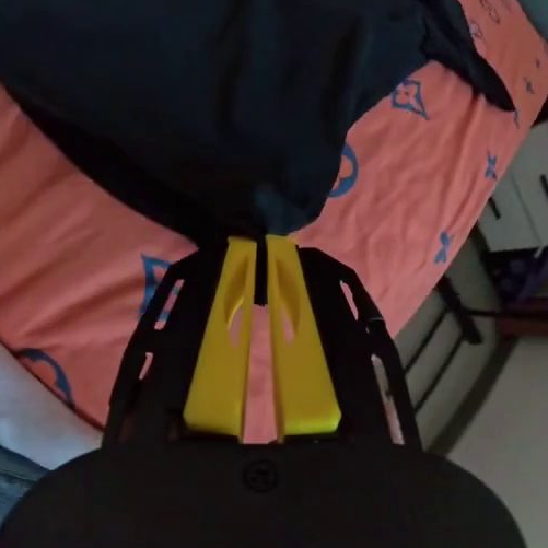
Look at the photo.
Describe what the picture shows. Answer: A black gripper with yellow fingers is at the edge of a dark piece of fabric on a patterned bed, with a pale floor and some furniture off to the right.
What distance separates the spot at pixel (222, 23) from the camera, in cm? Round it. Answer: 21cm
Out of the spot at pixel (49, 266) and the spot at pixel (462, 62), which one is the farther away? Answer: The spot at pixel (462, 62)
How far from the camera would you say the black shirt near (185, 30) is, in cm? Round it. Answer: 20cm
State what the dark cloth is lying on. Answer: The dark cloth is lying on an orange-pink sheet with blue designs.
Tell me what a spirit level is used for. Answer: A spirit level is used to check whether a surface is perfectly horizontal or vertical.
The spot at pixel (165, 26) nearer to the lens than the spot at pixel (288, 39)? Answer: Yes
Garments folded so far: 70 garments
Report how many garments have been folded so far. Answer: So far, 70 garments have been folded.
